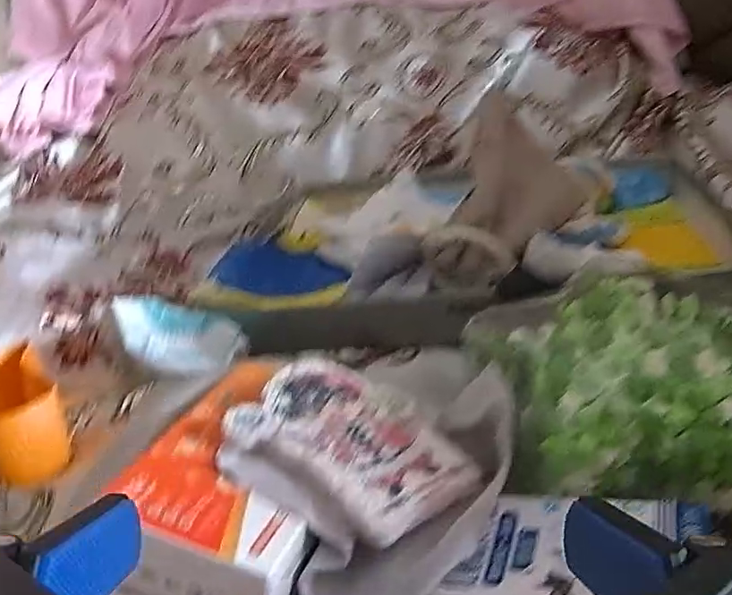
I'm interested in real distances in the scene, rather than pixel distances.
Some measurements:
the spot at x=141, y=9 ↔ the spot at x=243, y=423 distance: 96.0 centimeters
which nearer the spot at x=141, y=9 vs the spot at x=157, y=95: the spot at x=157, y=95
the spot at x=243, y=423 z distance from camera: 25.5 centimeters
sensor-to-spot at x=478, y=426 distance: 25.4 centimeters
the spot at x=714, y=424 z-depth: 23.0 centimeters
